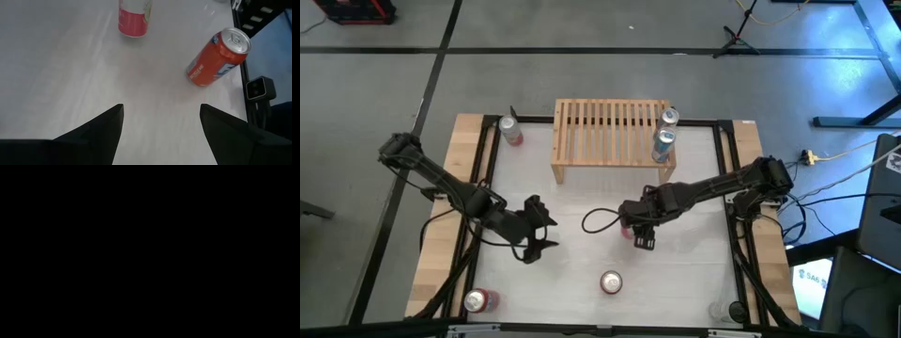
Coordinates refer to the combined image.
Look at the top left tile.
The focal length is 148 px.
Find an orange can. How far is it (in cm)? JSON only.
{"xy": [218, 57], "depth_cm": 24.4}
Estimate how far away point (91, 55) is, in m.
0.312
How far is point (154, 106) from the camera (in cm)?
29.4
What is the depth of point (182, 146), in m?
0.272
